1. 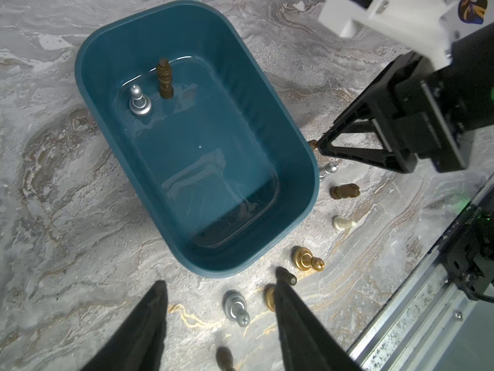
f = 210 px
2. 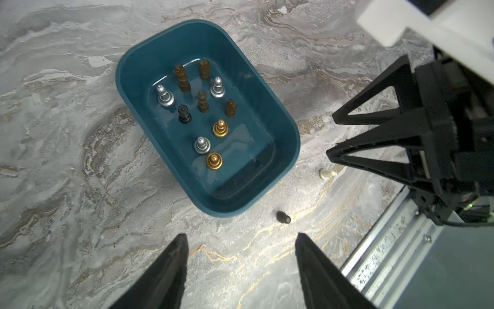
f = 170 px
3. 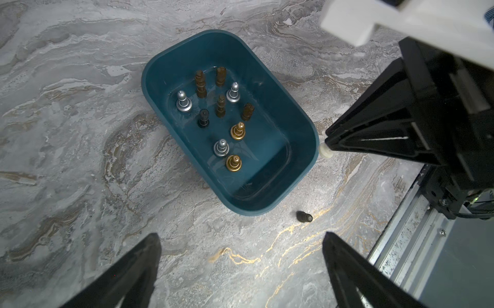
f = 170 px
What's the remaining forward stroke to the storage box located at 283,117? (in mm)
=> about 207 millimeters
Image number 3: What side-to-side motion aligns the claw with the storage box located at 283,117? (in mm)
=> right: 65 millimeters
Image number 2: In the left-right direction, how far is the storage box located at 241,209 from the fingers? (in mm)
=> left: 3 millimeters
